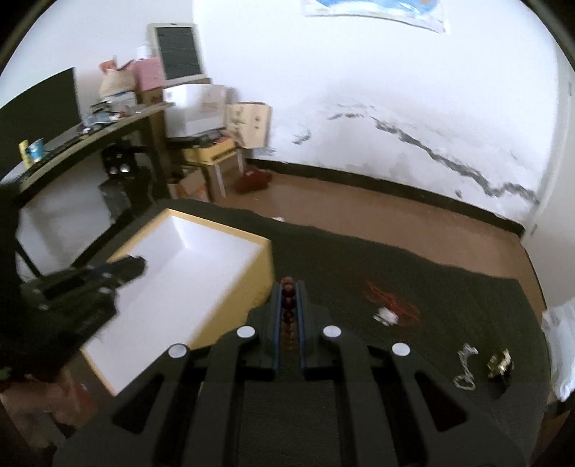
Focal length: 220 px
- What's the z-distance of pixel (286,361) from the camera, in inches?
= 11.3
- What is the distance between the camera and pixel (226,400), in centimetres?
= 4.7
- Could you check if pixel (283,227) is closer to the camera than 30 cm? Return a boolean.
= false
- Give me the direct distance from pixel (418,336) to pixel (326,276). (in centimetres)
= 20.8
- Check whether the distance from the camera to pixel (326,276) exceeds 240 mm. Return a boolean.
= true
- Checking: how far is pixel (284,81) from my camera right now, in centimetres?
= 127.8
